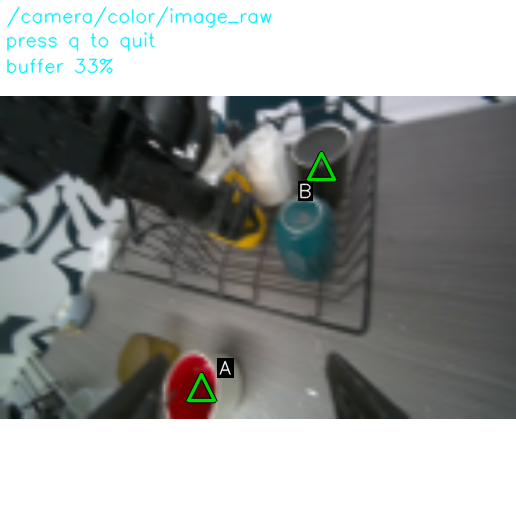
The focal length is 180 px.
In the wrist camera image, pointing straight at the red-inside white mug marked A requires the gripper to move down.
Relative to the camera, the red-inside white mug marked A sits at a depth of 31 centimetres.
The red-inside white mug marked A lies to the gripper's left.
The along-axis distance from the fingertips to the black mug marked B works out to 21 centimetres.
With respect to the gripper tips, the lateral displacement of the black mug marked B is 11 centimetres right.
